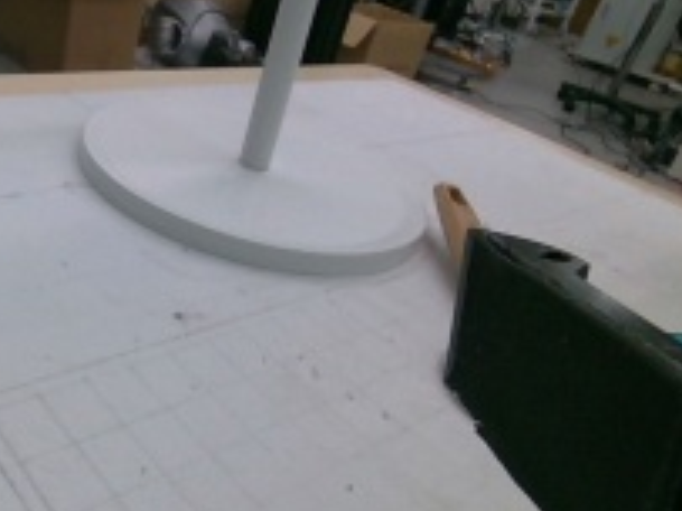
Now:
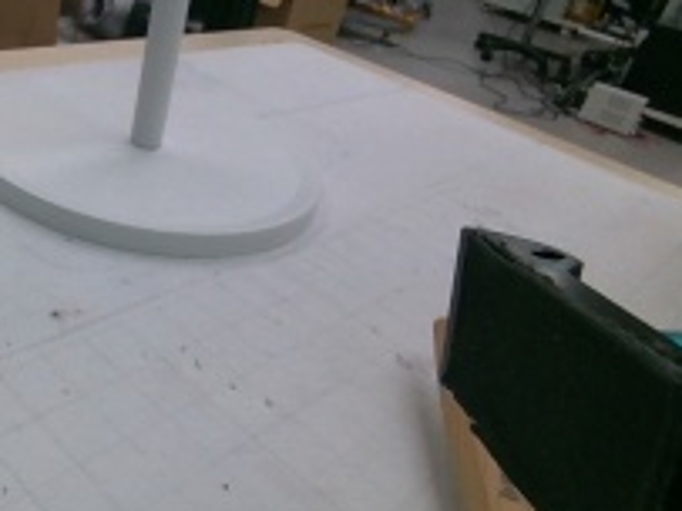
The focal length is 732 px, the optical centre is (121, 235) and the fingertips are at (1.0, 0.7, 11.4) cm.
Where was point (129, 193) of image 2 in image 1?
[241, 209]
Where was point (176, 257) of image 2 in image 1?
[289, 272]
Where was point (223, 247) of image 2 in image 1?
[333, 266]
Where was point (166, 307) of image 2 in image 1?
[282, 318]
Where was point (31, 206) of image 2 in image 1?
[151, 215]
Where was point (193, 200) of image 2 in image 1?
[303, 220]
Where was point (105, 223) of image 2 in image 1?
[221, 235]
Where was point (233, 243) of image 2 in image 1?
[343, 264]
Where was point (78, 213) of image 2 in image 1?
[196, 224]
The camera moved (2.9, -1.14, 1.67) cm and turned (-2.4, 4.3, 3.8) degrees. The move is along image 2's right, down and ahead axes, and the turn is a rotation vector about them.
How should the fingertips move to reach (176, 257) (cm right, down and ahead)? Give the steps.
Same point in image 1: (289, 272)
Lens distortion: small
With the camera's turn undone = (289, 272) rotated by (2.4, -4.3, -3.8) degrees = (233, 232)
Disparity in x = 233 - 176 = 57 px
Pixels from centre = 233 - 121 = 112 px
Depth = (focal length * move right - pixels from centre * move ahead) / disparity = (732 * 2.9 - 112 * 1.67) / 57 = (2122.8 - 187.04) / 57 = 1935.76 / 57 = 34.0 cm
Right of the camera = (x - centre x) * depth / focal length = (176 - 121) * 34.0 / 732 = 2.6 cm
Down from the camera = (y - centre y) * depth / focal length = (257 - 235) * 34.0 / 732 = 1.0 cm
From the fingertips = (right, down, depth) - fingertips = (2.6, 1.0, 34.0) - (1.0, 0.7, 11.4) = (1.6, 0.3, 22.6) cm
Would the fingertips close on that exact spot? no
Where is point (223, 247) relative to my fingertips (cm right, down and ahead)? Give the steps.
Same point in image 1: (333, 266)
Lens distortion: small
With the camera's turn undone = (333, 266) rotated by (2.4, -4.3, -3.8) degrees = (275, 223)
Disparity in x = 275 - 223 = 52 px
Pixels from centre = 275 - 121 = 154 px
Depth = (focal length * move right - pixels from centre * move ahead) / disparity = (732 * 2.9 - 154 * 1.67) / 52 = (2122.8 - 257.18) / 52 = 1865.62 / 52 = 35.9 cm
Right of the camera = (x - centre x) * depth / focal length = (223 - 121) * 35.9 / 732 = 5.0 cm
Down from the camera = (y - centre y) * depth / focal length = (247 - 235) * 35.9 / 732 = 0.6 cm
From the fingertips = (right, down, depth) - fingertips = (5.0, 0.6, 35.9) - (1.0, 0.7, 11.4) = (4.0, -0.1, 24.5) cm
Would the fingertips close on that exact spot? no
